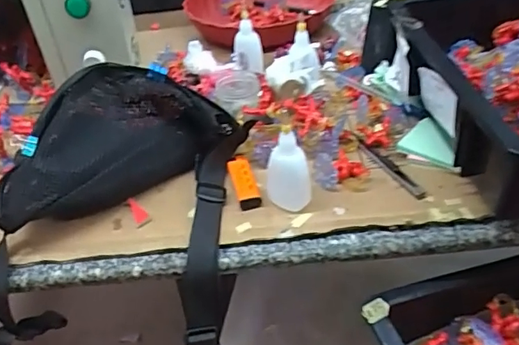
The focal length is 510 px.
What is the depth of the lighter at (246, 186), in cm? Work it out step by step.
Edges: (234, 157), (253, 208)
Real size ≈ 5.7 cm
Size in pixels = √((253 - 234)² + (208 - 157)²) = 54 px
Distance from the camera = focal length × real size / size in pixels = 510 × 5.7 / 54 = 53.8 cm
